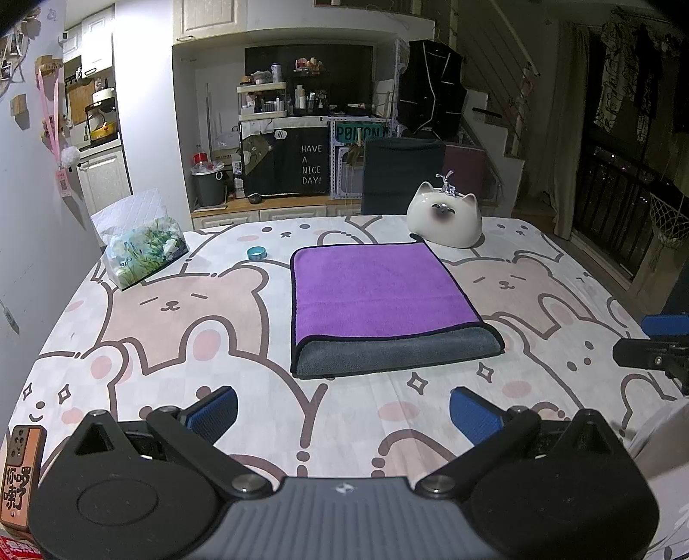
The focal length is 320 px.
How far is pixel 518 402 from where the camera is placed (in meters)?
0.369

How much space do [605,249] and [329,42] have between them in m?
2.938

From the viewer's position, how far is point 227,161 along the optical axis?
218.7 centimetres

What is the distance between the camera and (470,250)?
0.674m

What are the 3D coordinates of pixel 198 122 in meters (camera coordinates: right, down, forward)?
(-1.120, -1.483, 1.984)

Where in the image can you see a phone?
[22, 474]

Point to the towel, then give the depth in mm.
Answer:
(379, 289), 541 mm

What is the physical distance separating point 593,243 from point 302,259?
306.7 centimetres

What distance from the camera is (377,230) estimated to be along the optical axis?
719mm

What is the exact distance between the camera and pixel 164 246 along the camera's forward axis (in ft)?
1.904

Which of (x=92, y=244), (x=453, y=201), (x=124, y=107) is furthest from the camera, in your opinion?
(x=124, y=107)

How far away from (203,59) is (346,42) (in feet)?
3.561

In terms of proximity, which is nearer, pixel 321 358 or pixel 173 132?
pixel 321 358

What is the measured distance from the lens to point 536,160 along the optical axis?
2.524 meters

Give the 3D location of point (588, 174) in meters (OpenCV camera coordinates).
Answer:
(2.360, -1.344, 2.194)

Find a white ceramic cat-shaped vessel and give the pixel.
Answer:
(446,220)

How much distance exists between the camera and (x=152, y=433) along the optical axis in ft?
0.264

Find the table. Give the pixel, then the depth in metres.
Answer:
[172, 345], 0.432 metres

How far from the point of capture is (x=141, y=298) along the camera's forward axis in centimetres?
51.3

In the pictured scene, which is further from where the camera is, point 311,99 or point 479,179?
point 479,179

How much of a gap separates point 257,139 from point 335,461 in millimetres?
2170

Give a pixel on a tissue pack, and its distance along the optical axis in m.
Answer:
(144, 248), 0.549 m
